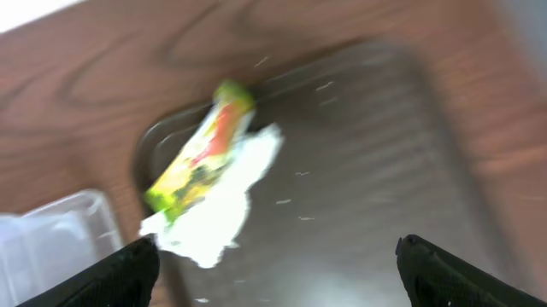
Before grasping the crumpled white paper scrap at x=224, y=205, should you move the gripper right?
no

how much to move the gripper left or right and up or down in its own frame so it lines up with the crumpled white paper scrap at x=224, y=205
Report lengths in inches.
The alignment correction needed for the crumpled white paper scrap at x=224, y=205 in the end effector's frame is 1.8 inches left and 3.0 inches down.

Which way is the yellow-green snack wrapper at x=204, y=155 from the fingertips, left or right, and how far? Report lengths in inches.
Seen from the wrist camera, the yellow-green snack wrapper at x=204, y=155 is offset from the fingertips by 2.6 inches left.

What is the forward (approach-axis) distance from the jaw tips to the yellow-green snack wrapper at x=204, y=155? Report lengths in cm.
In the pointing direction, the distance still to close between the jaws and the yellow-green snack wrapper at x=204, y=155 is 15.9 centimetres.

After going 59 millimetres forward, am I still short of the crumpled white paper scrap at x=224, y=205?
yes

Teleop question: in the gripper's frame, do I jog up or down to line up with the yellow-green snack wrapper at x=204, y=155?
To aim directly at the yellow-green snack wrapper at x=204, y=155, the end effector must shift, in its own frame, down.

